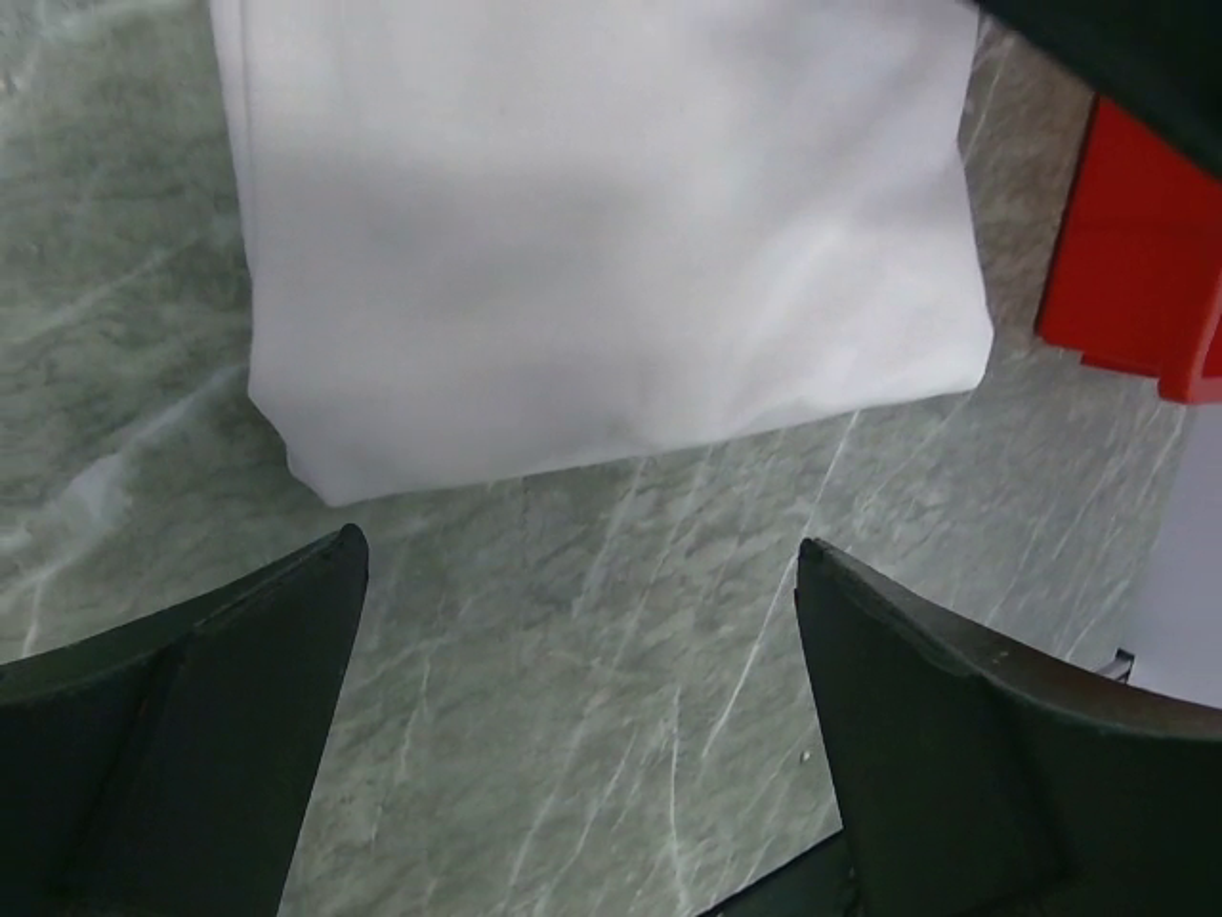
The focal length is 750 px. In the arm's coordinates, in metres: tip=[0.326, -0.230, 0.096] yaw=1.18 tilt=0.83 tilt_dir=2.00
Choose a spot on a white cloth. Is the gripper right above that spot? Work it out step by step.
White cloth: pixel (558, 234)
Where the gripper would land: (447, 471)
Gap right in the image ≈ 0.035 m
Gap up in the image ≈ 0.060 m
Image right, in the arm's axes = (cos(yaw), sin(yaw)) = (cos(1.18), sin(1.18)) = (0.381, 0.925)
Image up, in the arm's axes = (-sin(yaw), cos(yaw)) = (-0.925, 0.381)
Move = gap right · image right + gap up · image up = 0.035 · (0.381, 0.925) + 0.060 · (-0.925, 0.381) = (-0.042, 0.055) m
Goal = tip + move = (0.326, -0.230) + (-0.042, 0.055) = (0.284, -0.175) m
Distance to move = √((-0.042)² + 0.055²) = 0.069 m
Lined up (within 0.02 m)? 0.069 ≥ 0.02, so no
